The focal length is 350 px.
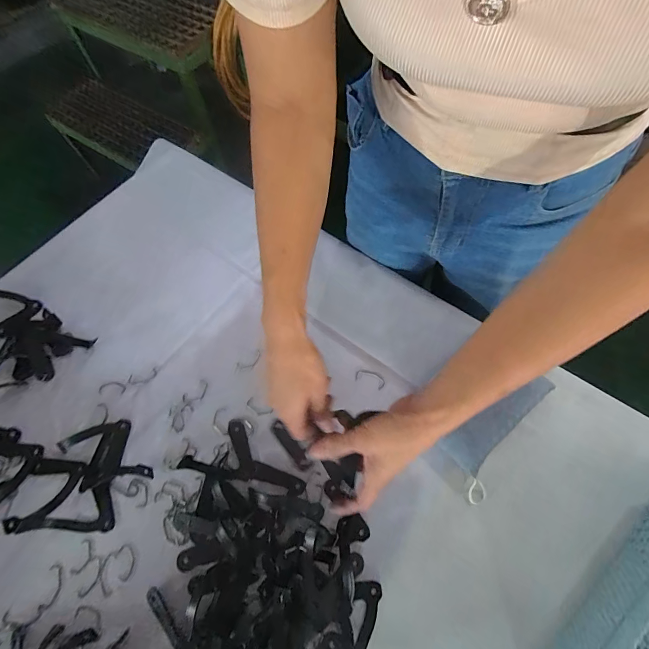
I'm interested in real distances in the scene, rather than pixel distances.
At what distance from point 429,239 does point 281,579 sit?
432mm

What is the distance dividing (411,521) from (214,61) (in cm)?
131.7

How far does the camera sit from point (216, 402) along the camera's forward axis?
48.1cm

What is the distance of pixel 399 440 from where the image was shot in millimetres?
295

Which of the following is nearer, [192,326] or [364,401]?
[364,401]

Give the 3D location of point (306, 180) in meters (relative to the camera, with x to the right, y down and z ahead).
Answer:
(-0.016, -0.129, 0.315)

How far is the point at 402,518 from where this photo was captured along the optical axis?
41.3cm

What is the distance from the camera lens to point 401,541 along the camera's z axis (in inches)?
15.94

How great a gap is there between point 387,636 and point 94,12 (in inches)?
83.33

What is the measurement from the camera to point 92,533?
1.369 ft

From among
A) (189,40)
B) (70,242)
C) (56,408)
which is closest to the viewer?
(56,408)

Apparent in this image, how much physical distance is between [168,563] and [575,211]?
1.997ft

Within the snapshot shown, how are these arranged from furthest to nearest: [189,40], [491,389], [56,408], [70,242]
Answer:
[189,40]
[70,242]
[56,408]
[491,389]

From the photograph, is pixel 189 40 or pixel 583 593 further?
pixel 189 40

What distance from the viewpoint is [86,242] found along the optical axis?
61.0cm

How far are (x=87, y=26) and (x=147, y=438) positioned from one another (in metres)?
1.73

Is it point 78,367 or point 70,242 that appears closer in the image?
point 78,367

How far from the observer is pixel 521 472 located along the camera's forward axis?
1.394ft

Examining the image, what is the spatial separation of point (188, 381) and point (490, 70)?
467mm

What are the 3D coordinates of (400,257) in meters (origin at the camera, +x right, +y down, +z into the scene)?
(0.113, -0.100, 0.524)

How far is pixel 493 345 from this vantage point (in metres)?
0.28

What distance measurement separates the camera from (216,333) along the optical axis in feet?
1.73

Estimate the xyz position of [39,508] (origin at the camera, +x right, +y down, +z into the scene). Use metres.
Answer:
(-0.344, 0.223, 0.425)
